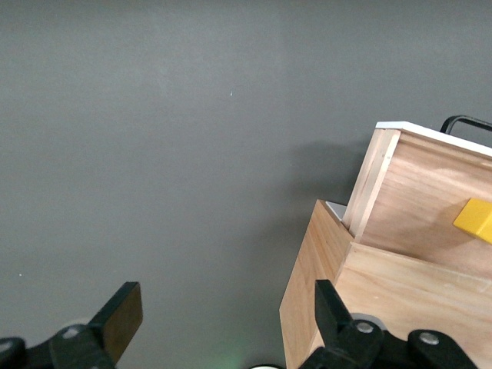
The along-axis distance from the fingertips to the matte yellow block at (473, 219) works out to twenty-four centimetres.
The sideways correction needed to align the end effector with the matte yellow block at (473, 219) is thirty-two centimetres to the right.
